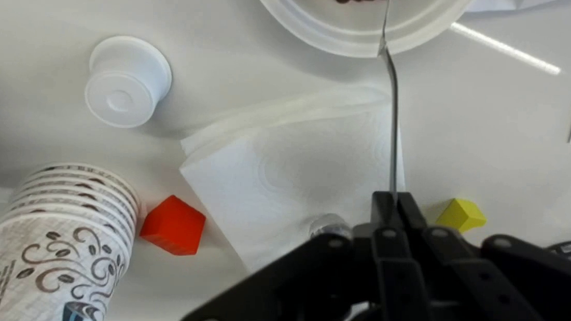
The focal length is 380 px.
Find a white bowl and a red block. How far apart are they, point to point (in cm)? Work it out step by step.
White bowl: pixel (336, 26), depth ≈ 23.4 cm
Red block: pixel (175, 222), depth ≈ 32.6 cm
Difference in the image plane ≈ 18.8 cm
Depth difference = 32.6 − 23.4 = 9.2 cm
Distance = √(difference in the image plane² + depth difference²) = √(18.8² + 9.2²) = 20.9 cm
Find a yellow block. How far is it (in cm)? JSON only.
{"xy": [462, 217], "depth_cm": 40.3}
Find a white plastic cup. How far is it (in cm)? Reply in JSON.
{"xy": [128, 86], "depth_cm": 22.2}
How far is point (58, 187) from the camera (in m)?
0.272
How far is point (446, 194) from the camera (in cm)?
41.0
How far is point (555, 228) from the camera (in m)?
0.497
